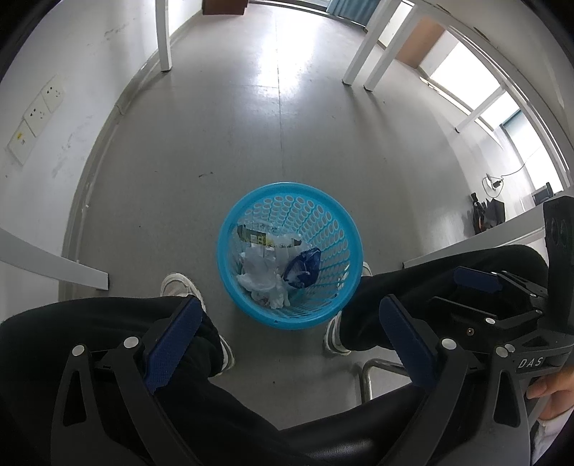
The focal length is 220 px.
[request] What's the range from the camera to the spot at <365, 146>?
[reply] 0.861m
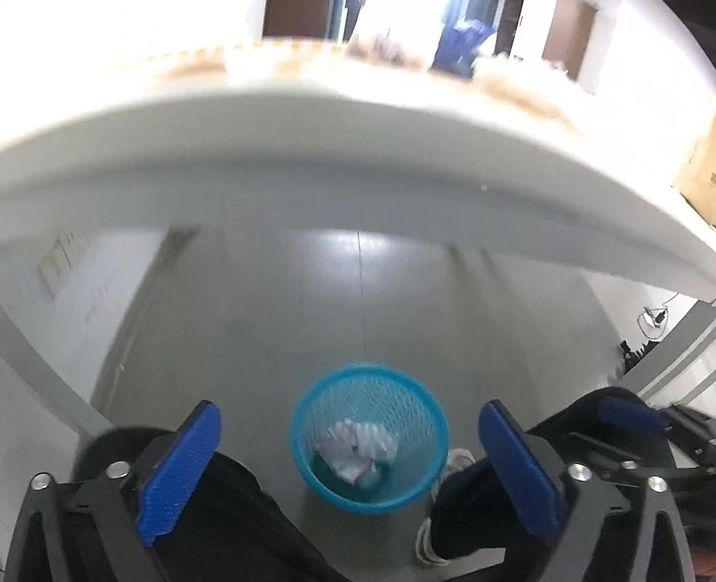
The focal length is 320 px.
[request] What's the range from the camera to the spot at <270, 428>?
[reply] 0.685m
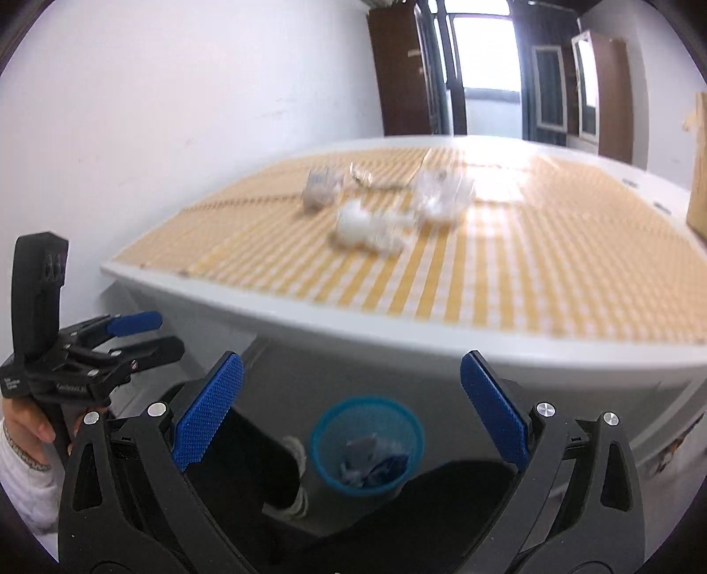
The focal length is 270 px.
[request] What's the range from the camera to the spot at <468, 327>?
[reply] 0.175m
